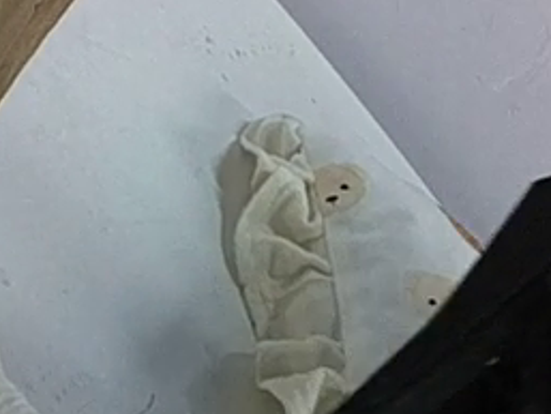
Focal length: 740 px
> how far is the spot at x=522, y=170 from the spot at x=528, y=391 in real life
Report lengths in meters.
about 0.442 meters
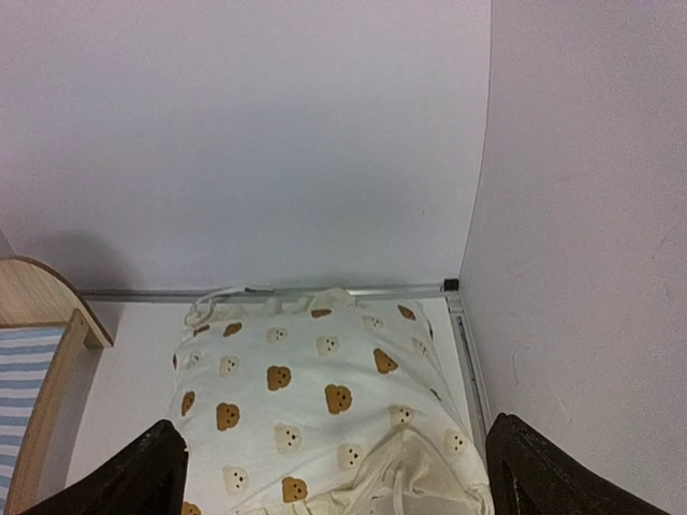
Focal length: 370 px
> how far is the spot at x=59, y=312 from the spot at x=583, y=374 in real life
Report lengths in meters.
about 0.828 meters
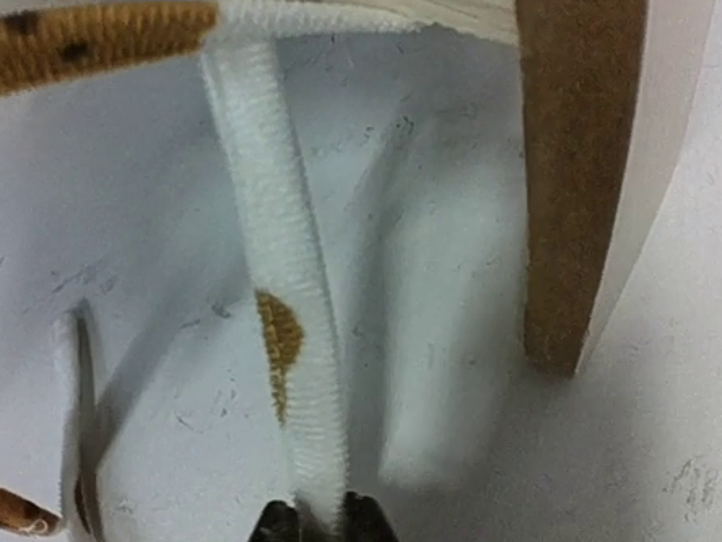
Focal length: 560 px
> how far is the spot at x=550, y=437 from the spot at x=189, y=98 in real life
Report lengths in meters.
about 0.169 meters
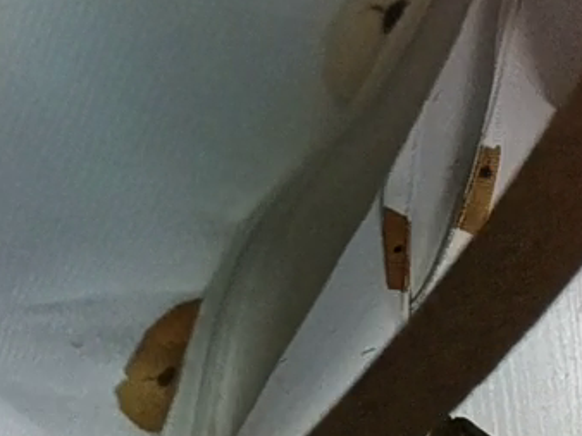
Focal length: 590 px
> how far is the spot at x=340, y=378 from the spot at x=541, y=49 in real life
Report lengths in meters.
about 0.154 meters
